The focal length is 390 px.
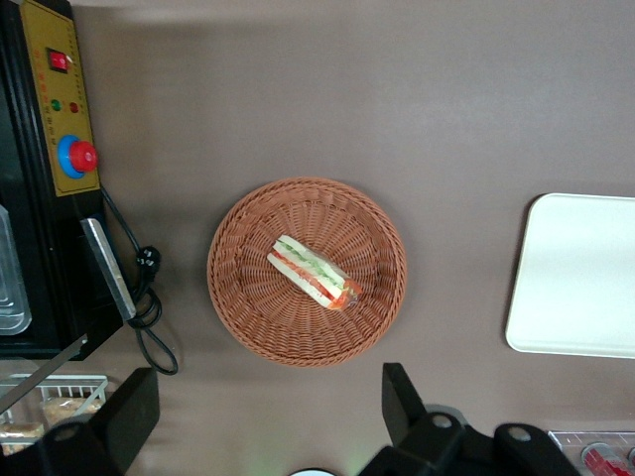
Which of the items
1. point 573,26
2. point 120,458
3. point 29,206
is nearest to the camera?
point 120,458

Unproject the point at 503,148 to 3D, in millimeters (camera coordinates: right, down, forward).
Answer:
(269, -139, 563)

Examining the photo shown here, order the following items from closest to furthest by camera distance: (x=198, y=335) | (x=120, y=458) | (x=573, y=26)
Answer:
(x=120, y=458) → (x=573, y=26) → (x=198, y=335)

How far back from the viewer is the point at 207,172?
0.582 metres

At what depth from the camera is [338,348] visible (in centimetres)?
60.3

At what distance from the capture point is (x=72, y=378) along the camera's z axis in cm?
67.5

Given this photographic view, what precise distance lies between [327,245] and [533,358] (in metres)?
0.403

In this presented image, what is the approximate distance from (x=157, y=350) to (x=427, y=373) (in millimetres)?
466

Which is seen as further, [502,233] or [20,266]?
[502,233]

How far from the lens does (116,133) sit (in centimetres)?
56.9

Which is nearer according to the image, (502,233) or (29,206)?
(29,206)

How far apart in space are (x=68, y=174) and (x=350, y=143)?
0.384 m

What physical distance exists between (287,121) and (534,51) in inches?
14.06

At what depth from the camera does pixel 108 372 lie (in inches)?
26.50

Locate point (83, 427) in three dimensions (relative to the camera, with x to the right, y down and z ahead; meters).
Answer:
(-0.064, 0.050, 0.103)

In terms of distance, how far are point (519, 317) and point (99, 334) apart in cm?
65.5

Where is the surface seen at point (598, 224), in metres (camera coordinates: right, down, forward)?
(0.427, -0.028, 0.586)

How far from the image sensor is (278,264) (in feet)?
1.874

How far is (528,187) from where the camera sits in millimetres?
576

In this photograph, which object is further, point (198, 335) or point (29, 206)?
point (198, 335)

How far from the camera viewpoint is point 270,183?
0.533 meters

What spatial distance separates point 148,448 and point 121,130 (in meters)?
0.571

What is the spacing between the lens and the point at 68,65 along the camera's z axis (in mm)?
502
